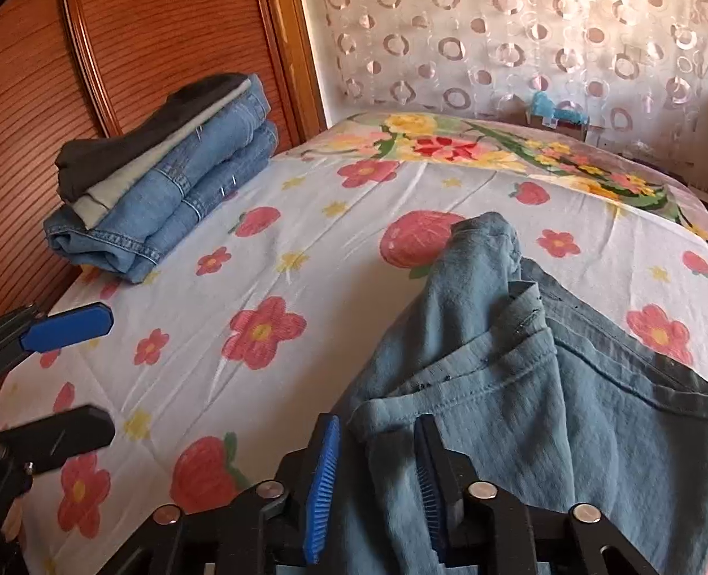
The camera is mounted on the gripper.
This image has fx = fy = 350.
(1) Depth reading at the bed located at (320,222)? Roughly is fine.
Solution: 27 cm
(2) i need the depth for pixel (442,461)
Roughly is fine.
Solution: 8 cm
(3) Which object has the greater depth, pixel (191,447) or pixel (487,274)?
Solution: pixel (487,274)
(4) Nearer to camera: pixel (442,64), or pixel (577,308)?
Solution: pixel (577,308)
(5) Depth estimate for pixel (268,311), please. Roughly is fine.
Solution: 21 cm
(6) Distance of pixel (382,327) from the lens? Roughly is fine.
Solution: 19 cm
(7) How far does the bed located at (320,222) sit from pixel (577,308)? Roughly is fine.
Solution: 19 cm
